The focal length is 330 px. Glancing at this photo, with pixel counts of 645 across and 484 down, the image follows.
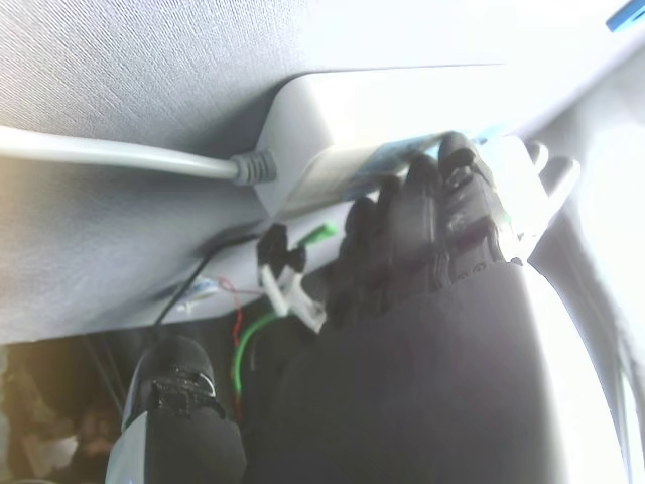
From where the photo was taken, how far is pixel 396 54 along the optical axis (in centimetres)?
13.6

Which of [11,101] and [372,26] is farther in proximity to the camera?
[372,26]

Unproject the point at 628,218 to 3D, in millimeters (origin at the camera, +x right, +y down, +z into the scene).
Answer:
(391, -54, 452)

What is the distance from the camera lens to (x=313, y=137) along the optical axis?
0.375 feet

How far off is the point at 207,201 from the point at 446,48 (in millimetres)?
139

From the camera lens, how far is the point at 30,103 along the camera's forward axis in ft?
0.25

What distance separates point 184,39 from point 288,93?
3.9 centimetres

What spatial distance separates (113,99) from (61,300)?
183 millimetres

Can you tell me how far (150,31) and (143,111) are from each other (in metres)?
0.03

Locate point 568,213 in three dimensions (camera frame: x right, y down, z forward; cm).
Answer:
(35.4, -7.0, 52.3)

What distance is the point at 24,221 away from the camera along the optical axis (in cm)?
11.9

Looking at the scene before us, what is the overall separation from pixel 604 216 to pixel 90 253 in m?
0.60

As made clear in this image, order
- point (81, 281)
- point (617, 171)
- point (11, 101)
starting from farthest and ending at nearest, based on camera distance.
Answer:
point (617, 171) > point (81, 281) > point (11, 101)

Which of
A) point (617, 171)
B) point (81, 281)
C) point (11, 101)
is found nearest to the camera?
point (11, 101)

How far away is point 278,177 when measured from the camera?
135 mm

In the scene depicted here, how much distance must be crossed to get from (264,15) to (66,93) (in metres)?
0.05

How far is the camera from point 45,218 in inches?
4.87

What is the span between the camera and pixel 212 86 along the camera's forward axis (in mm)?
102

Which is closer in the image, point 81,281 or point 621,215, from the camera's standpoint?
point 81,281

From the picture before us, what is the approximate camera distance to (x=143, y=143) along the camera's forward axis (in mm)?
110

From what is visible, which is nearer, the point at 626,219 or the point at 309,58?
the point at 309,58

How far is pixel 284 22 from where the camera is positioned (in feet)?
0.31

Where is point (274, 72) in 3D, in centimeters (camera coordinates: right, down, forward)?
(-2.3, -6.2, 11.0)
